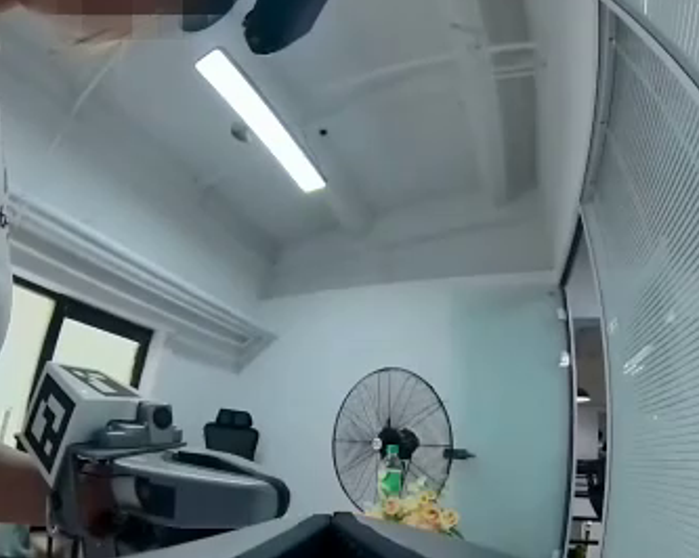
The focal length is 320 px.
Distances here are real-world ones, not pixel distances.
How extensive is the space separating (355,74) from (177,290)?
2.163 m

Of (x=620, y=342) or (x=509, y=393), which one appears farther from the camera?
(x=509, y=393)

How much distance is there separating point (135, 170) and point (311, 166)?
159.1 cm

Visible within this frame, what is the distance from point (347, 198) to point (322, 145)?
56.3 centimetres

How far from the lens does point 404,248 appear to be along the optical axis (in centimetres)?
317.1

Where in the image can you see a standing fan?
(395, 426)

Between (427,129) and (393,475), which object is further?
(427,129)

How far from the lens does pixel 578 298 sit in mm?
1955

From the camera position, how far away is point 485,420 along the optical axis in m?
2.037

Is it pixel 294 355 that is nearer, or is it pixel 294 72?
pixel 294 72

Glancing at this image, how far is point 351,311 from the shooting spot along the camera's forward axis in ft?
9.988

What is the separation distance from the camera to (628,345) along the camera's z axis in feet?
3.307

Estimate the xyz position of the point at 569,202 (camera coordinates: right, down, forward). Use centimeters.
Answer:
(132.7, -52.1, 177.5)

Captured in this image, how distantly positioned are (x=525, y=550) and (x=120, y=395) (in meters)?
2.533

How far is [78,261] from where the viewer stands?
201.1 centimetres

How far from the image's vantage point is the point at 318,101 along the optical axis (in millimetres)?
2484

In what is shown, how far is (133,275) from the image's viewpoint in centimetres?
218.2

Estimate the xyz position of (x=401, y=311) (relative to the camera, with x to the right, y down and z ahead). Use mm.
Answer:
(467, 280, 2800)
